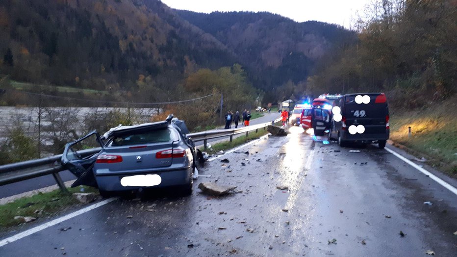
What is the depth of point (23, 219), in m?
6.238
